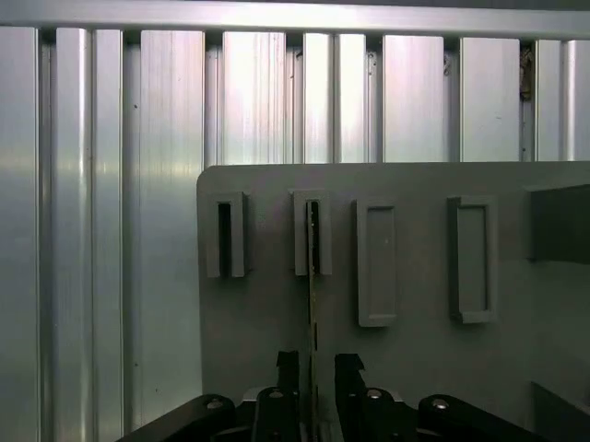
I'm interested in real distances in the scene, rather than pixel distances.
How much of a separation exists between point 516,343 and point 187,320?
161 millimetres

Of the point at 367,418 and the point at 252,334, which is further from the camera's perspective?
the point at 252,334

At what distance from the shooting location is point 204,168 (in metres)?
0.178

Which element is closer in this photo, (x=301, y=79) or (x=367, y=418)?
(x=367, y=418)

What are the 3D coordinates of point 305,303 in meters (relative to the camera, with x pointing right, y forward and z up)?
(0.006, 0.172, -0.036)

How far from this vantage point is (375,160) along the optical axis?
18.2cm

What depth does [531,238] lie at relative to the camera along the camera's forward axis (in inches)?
6.94

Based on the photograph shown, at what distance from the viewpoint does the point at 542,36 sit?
184 millimetres

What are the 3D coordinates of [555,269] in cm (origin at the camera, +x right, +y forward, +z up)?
(12.9, 17.7, -2.1)

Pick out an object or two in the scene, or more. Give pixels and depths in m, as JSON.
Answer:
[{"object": "grey fixture plate", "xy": [415, 369], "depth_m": 0.174}]

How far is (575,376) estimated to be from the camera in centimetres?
17.8

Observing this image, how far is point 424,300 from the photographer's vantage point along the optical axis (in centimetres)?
17.4

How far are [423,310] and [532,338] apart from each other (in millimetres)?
57

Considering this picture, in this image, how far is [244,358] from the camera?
17.2 cm

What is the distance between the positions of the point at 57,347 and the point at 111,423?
0.148 feet

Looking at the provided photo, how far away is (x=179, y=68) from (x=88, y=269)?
0.108m

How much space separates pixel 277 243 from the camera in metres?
0.171
